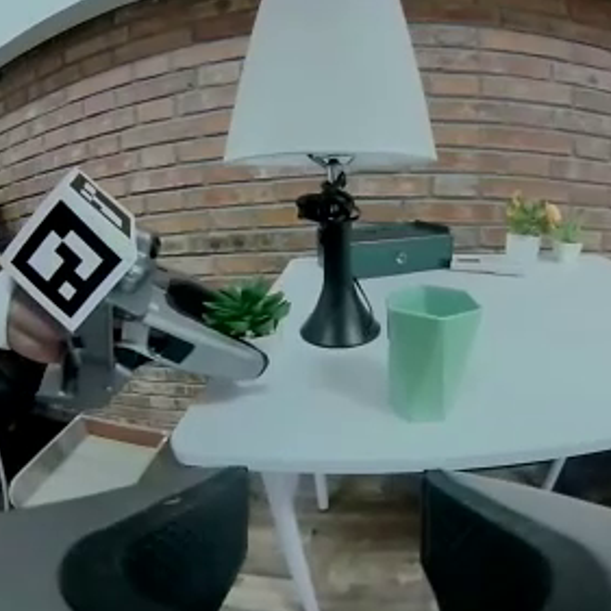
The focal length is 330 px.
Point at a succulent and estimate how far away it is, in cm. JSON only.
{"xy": [246, 312], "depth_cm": 26.3}
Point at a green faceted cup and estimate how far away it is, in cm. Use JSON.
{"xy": [435, 322], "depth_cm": 20.1}
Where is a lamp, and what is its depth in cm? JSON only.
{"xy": [329, 83], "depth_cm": 22.6}
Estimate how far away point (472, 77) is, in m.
0.624
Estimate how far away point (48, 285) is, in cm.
16.4
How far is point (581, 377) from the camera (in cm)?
28.4
